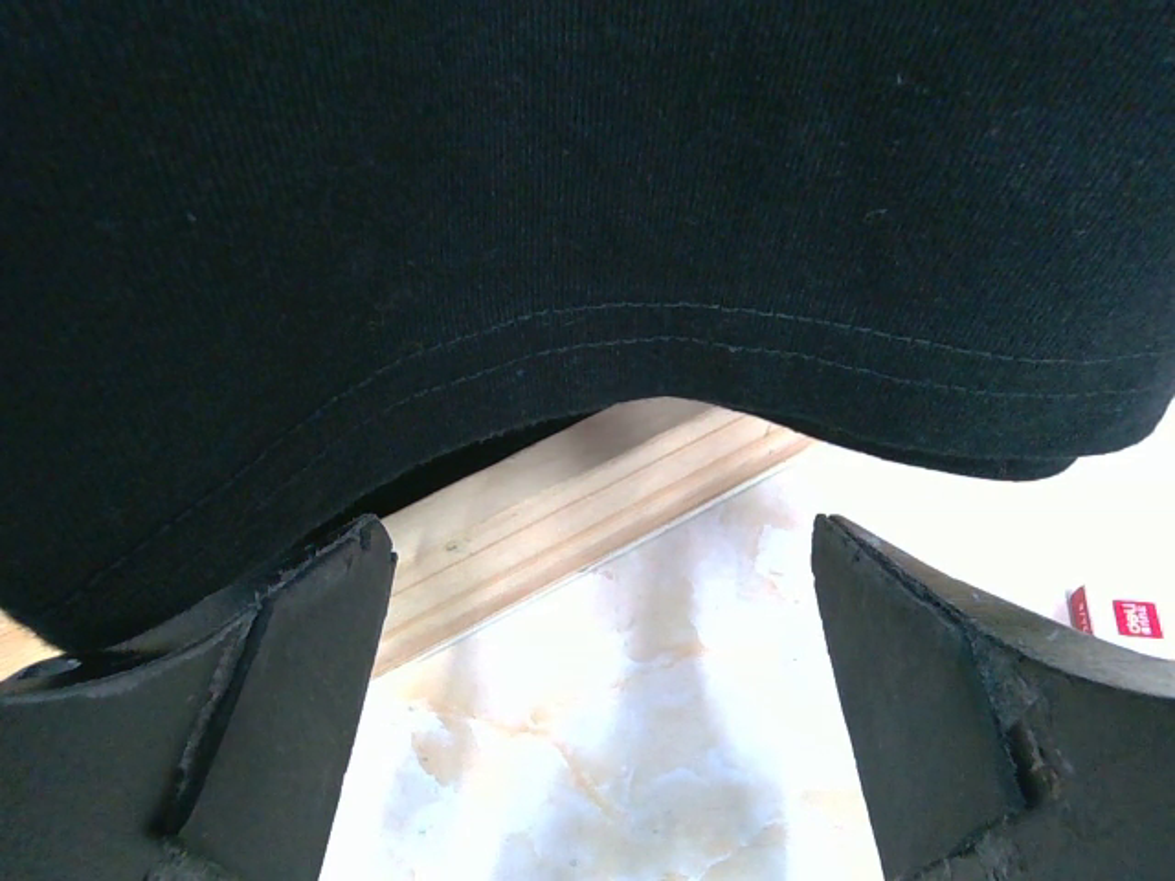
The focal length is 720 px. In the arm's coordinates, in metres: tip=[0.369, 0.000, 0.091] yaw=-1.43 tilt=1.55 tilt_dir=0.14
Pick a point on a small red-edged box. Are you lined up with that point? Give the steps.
Small red-edged box: pixel (1131, 623)
Where the gripper would land if it went straight down: (637, 673)
Error right in the image ≈ 0.133 m
Error up in the image ≈ 0.003 m
Image right, in the arm's axes = (cos(yaw), sin(yaw)) = (cos(-1.43), sin(-1.43)) = (0.140, -0.990)
Image up, in the arm's axes = (-sin(yaw), cos(yaw)) = (0.990, 0.140)
Move = error right * image right + error up * image up = 0.133 * (0.140, -0.990) + 0.003 * (0.990, 0.140) = (0.022, -0.131) m
Target = tip + move = (0.369, 0.000) + (0.022, -0.131) = (0.391, -0.131) m
Distance to move = sqrt(0.022^2 + (-0.131)^2) = 0.133 m
Lined up (within 0.02 m)? 0.133 >= 0.02, so no
